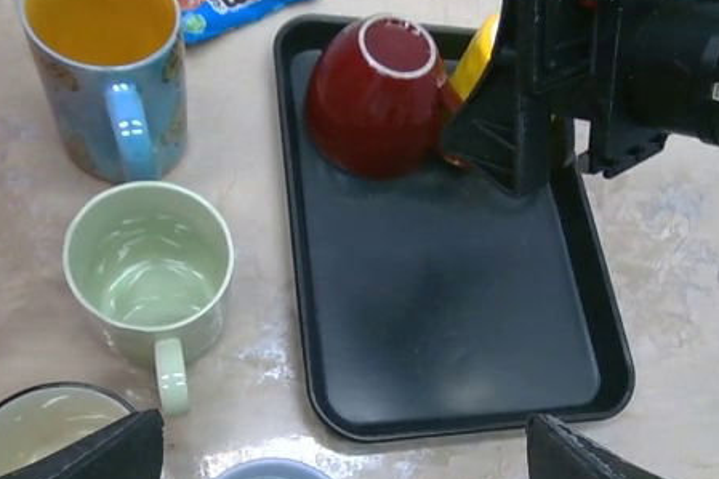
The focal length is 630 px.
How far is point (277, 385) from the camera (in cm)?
41.0
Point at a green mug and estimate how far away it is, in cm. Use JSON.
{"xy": [148, 249], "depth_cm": 38.9}
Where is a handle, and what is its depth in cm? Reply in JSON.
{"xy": [127, 112], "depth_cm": 33.7}
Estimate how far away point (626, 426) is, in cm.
46.3
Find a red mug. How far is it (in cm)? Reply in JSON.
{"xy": [378, 96], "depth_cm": 42.7}
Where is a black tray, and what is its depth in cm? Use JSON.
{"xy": [457, 301], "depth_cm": 46.4}
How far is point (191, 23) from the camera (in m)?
0.47
